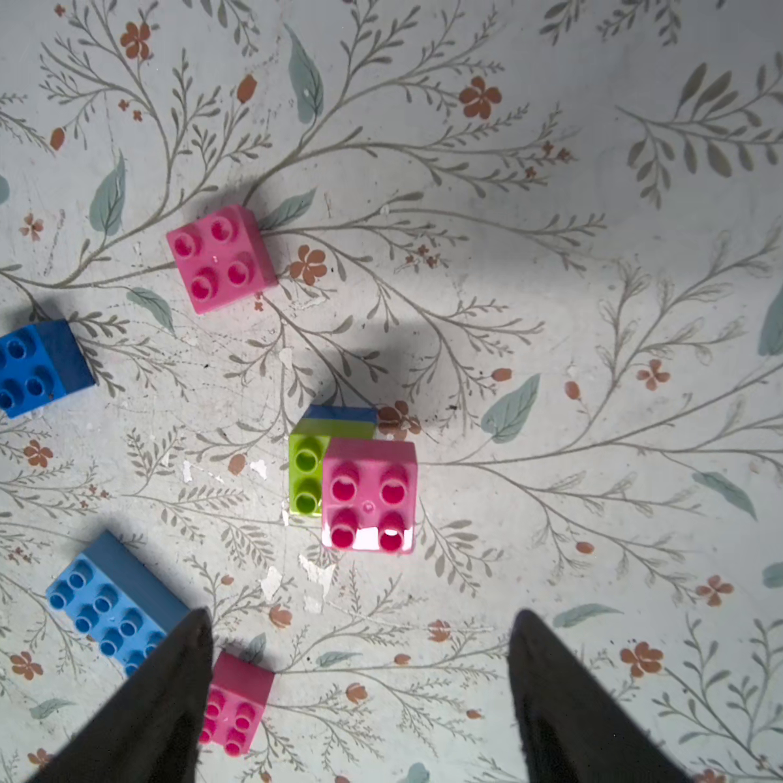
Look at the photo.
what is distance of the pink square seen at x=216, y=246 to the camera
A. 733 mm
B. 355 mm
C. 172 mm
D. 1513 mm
C
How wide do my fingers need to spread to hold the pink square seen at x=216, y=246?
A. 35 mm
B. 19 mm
A
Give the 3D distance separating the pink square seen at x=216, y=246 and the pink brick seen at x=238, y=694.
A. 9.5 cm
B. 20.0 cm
B
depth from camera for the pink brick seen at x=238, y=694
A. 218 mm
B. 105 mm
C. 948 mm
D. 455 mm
A
